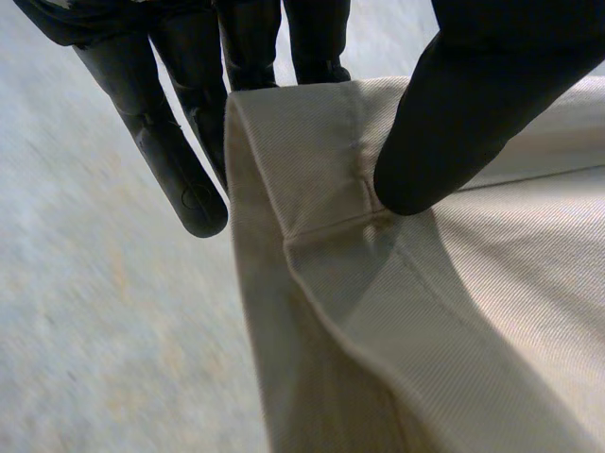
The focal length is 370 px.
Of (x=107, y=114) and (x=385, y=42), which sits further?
(x=385, y=42)

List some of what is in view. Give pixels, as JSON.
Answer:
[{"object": "shorts", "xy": [425, 312]}]

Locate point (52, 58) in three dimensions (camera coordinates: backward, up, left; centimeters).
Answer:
(-67.2, 31.5, 45.9)

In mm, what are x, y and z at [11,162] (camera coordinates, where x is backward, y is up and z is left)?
(-607, 111, 482)

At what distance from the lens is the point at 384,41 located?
85.9 cm

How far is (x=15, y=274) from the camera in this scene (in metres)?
0.564

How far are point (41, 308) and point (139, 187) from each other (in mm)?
239

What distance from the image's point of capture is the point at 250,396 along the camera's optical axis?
1.931 ft

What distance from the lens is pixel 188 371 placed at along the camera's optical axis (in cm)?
58.0

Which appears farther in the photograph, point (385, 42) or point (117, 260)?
point (385, 42)

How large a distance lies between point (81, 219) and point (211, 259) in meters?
0.220

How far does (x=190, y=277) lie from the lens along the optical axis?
0.619 m

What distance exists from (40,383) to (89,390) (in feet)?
0.221

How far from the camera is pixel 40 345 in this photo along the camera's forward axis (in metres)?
0.545

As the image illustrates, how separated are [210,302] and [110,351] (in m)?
0.164

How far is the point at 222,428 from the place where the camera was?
56.8 cm

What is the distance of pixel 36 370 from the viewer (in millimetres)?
536

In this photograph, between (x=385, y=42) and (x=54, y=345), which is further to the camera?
(x=385, y=42)
